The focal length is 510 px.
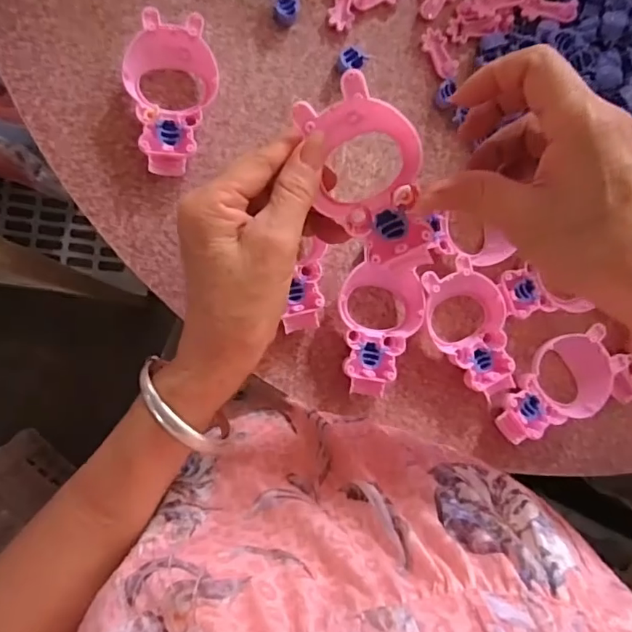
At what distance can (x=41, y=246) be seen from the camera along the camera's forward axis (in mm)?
1007

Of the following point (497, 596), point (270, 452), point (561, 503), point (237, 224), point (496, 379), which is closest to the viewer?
point (497, 596)

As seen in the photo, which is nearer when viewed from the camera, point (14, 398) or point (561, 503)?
point (14, 398)

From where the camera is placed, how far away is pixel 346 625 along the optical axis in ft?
0.660

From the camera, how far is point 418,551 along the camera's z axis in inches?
8.97

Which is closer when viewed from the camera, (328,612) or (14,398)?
(328,612)

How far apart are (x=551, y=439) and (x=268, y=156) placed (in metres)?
0.311

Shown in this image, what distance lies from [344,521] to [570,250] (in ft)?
0.559

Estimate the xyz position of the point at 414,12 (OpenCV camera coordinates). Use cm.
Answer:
(7.5, -23.4, 38.7)

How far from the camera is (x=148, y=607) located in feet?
0.741

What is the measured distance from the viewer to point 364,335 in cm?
36.2

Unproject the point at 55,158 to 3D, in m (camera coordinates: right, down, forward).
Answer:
(-0.175, -0.106, 0.333)

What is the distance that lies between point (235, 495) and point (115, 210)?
20.1cm

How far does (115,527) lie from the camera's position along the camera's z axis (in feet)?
0.856

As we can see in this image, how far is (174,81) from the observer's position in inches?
13.69

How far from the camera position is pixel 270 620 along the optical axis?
20.5 cm

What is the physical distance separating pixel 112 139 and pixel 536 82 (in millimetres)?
263

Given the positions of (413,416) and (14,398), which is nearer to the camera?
(413,416)

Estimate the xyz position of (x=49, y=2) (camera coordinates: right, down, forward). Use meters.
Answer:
(-0.181, -0.213, 0.331)

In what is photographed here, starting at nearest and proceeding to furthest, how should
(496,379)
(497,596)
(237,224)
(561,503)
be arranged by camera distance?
1. (497,596)
2. (237,224)
3. (496,379)
4. (561,503)

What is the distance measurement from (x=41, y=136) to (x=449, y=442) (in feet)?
1.173

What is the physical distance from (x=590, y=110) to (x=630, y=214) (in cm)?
4.6

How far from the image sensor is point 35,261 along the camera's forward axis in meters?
0.995
